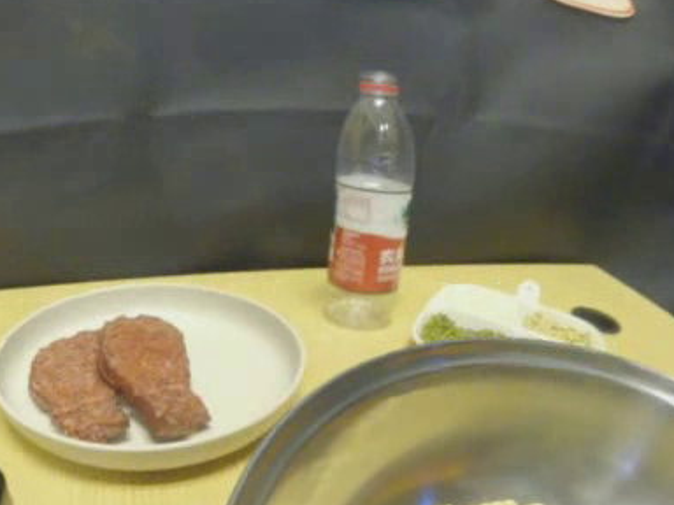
The surface at column 485, row 121 is how far from the camera? Reply in plain English.
It's roughly 62.9 cm from the lens.
The surface at column 415, row 462 is how far from the camera? Reply in plain English.
It's roughly 23.7 cm from the lens.
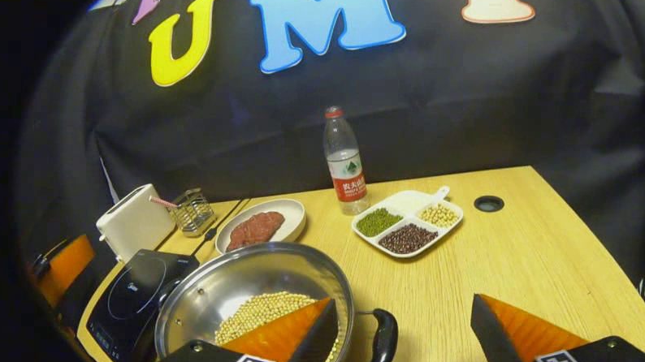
The surface at column 309, row 57 is how far from the camera? Reply in plain English.
It's roughly 54.3 cm from the lens.
The surface at column 310, row 16 is how far from the camera? Reply in plain English.
It's roughly 49.6 cm from the lens.
